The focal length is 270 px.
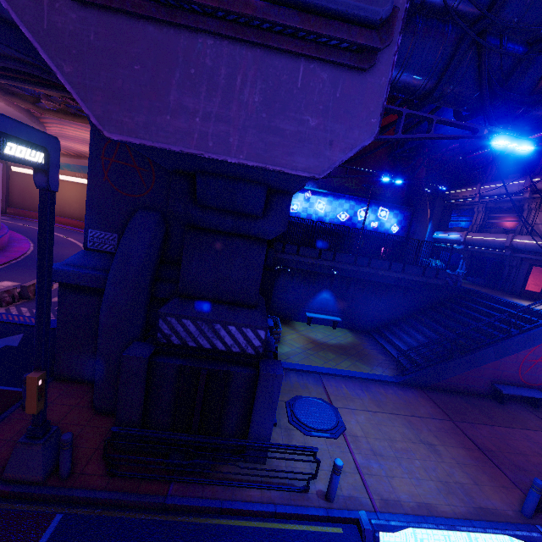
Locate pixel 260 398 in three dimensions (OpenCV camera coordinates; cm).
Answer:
(-27, 329, 700)

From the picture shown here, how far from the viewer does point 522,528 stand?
6859 mm

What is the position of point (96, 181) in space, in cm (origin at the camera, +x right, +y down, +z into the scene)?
(-552, -282, 855)

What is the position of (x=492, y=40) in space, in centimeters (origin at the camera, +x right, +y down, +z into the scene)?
(512, -534, 627)

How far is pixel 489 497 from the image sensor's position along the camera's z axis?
760cm

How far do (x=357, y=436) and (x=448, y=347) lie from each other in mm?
9135

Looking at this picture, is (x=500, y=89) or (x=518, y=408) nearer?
(x=500, y=89)

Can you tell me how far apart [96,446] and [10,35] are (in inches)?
563

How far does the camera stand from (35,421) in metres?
6.02

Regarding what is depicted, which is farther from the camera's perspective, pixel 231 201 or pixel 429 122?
pixel 231 201

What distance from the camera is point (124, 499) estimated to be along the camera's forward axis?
19.4 ft

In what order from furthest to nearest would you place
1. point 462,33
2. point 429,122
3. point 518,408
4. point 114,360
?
1. point 518,408
2. point 114,360
3. point 462,33
4. point 429,122

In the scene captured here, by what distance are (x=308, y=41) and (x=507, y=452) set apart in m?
13.7

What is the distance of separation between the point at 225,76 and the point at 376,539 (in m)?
9.55

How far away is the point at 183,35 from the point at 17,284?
67.8 feet

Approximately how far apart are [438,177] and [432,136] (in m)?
31.6

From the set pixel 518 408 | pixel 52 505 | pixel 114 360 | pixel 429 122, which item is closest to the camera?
pixel 429 122

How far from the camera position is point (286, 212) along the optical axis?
6.82 m

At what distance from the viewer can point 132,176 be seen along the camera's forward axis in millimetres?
8602

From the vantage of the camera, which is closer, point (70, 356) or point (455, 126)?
point (455, 126)

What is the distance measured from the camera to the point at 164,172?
8641 mm

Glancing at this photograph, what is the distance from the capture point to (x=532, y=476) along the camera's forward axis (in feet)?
28.5

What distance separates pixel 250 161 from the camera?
3984 millimetres
